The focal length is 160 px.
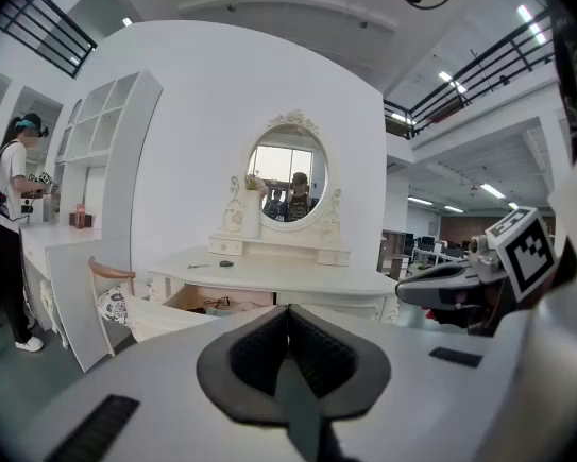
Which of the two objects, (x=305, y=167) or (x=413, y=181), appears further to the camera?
(x=413, y=181)

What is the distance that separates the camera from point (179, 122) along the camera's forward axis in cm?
82.3

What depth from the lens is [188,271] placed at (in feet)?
1.538

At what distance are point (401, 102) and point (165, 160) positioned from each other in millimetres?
4521

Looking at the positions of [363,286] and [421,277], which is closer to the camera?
[421,277]

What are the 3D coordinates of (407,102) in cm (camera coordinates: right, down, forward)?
(268.7, -290.5, 252.1)

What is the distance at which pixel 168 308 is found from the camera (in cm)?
29.5

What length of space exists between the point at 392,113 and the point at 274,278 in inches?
172.09

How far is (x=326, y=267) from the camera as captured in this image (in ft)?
2.470

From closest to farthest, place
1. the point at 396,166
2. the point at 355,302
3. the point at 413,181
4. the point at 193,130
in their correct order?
the point at 355,302 < the point at 193,130 < the point at 396,166 < the point at 413,181

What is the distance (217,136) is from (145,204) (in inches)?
25.76

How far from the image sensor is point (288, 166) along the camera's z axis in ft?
2.993

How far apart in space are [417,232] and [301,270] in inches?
237.88

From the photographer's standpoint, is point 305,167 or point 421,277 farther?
point 305,167

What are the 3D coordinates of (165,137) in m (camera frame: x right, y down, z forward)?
(-0.826, -0.629, 0.824)

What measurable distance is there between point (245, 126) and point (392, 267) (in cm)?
435.6

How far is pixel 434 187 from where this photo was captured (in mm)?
3760

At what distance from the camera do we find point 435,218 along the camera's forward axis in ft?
15.587

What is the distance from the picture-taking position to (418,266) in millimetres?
4714

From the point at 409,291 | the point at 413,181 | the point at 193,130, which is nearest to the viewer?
the point at 409,291

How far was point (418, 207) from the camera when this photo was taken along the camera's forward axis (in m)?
4.681

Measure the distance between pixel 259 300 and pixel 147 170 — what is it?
1.109 metres

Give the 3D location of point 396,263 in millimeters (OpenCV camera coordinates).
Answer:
(2770, 844, 3603)
